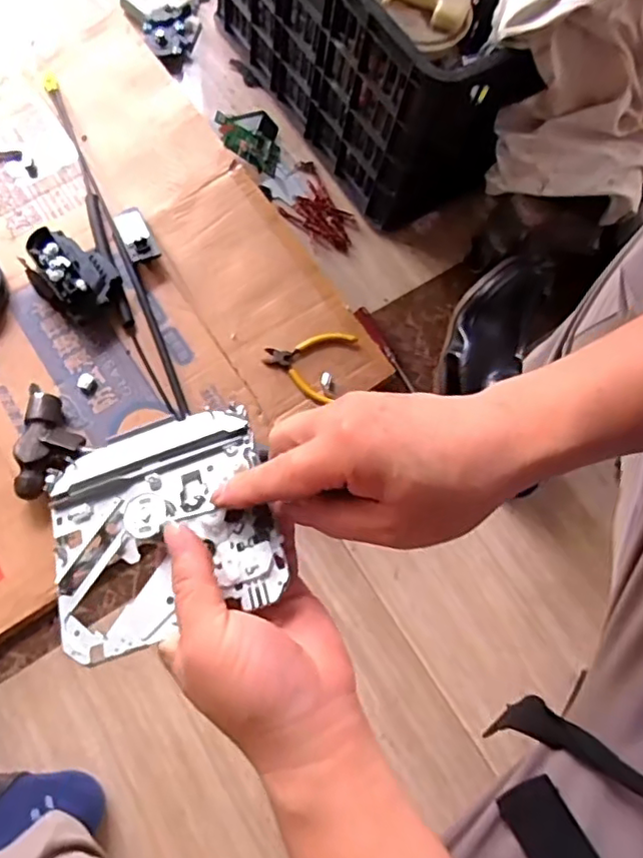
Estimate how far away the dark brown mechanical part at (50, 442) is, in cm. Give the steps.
Edge pixels: (53, 393), (24, 500)
Real span ≈ 12.8 cm
Apparent span = sqrt((53 - 24)^2 + (500 - 393)^2) = 111 px
Focal length ≈ 610 px
Depth = focal length * real span / apparent span = 610 * 12.8 / 111 = 70.3 cm
